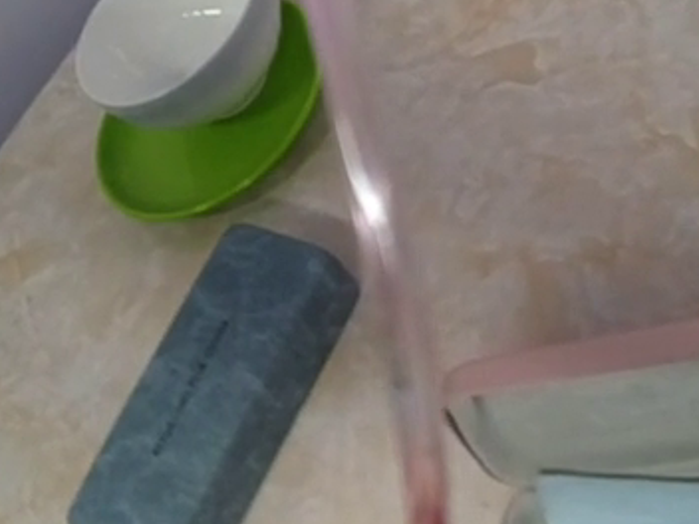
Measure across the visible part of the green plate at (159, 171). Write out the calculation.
Actual size ~ 13.7 cm
Edge pixels: (109, 196), (315, 64)
Apparent size = sqrt((315 - 109)**2 + (196 - 64)**2) = 245 px
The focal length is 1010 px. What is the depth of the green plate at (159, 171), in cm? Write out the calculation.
Depth = focal length * actual size / apparent size = 1010 * 13.7 / 245 = 56.5 cm
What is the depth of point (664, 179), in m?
0.427
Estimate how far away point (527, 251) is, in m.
0.437
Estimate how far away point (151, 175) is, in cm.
55.9
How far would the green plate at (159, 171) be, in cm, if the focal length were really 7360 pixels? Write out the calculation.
Depth = focal length * actual size / apparent size = 7360 * 13.7 / 245 = 411.6 cm
